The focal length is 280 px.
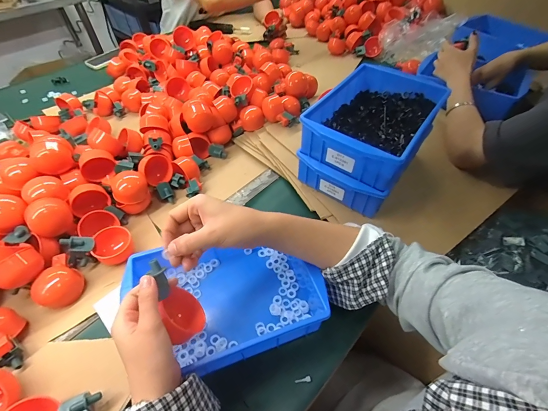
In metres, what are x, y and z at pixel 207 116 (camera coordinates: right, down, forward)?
(-0.149, -0.200, 0.626)

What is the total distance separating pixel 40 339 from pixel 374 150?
1.828 ft

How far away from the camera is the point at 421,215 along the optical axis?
61.7 cm

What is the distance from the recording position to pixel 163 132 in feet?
2.10

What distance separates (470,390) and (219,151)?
58.9cm

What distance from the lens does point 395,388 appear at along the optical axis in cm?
53.5

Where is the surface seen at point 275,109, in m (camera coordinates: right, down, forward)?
(0.004, -0.234, 0.679)

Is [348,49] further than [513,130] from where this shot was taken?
Yes

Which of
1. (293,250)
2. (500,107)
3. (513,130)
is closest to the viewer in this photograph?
(293,250)

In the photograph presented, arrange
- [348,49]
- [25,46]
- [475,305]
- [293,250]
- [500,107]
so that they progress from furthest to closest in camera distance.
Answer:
1. [25,46]
2. [348,49]
3. [500,107]
4. [293,250]
5. [475,305]

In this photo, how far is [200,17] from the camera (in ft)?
4.19

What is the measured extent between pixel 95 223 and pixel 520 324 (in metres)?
0.59

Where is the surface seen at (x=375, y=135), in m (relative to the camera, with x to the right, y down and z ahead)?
(0.183, -0.127, 0.505)

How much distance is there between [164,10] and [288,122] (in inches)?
42.29

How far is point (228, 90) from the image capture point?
744 millimetres

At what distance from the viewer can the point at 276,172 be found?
2.034 ft

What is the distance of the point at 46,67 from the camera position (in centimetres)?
183.6

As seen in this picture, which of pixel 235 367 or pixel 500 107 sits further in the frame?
pixel 500 107

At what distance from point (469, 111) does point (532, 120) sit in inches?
5.88

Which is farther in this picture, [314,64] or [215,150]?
[314,64]

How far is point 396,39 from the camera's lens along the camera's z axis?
3.293 feet

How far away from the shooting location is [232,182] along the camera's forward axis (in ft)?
2.02

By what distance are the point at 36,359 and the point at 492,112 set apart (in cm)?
114.2
